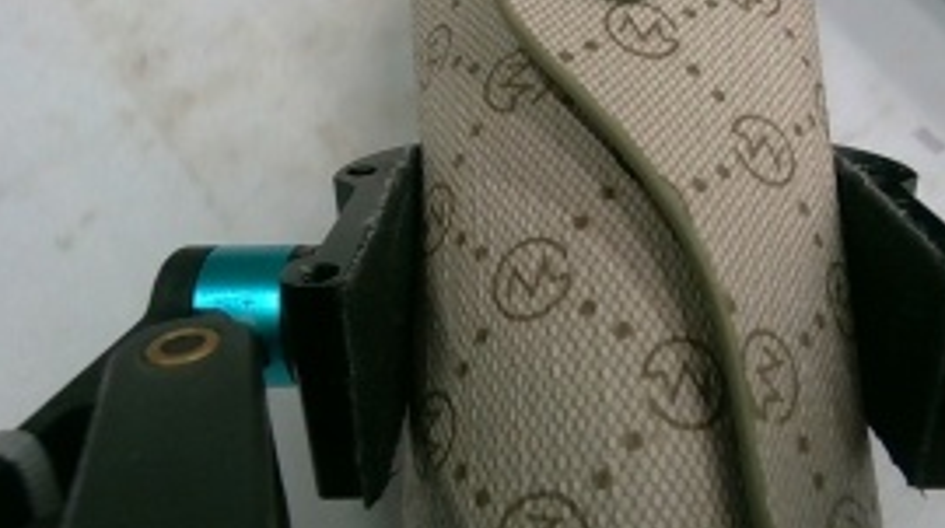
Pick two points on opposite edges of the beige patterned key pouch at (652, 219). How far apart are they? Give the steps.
Actual size ≈ 4.7 cm
Opposite edges: (428, 225), (834, 215)
Size in the image = √((834 − 428)² + (225 − 215)²) = 406 px
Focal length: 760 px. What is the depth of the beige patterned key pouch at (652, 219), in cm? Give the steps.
Distance from the camera = focal length × actual size ÷ size in the image = 760 × 4.7 ÷ 406 = 8.8 cm
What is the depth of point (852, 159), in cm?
9.4
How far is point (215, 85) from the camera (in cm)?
13.1
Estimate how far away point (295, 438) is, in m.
0.095
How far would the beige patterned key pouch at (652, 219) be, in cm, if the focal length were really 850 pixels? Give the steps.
Distance from the camera = focal length × actual size ÷ size in the image = 850 × 4.7 ÷ 406 = 9.8 cm
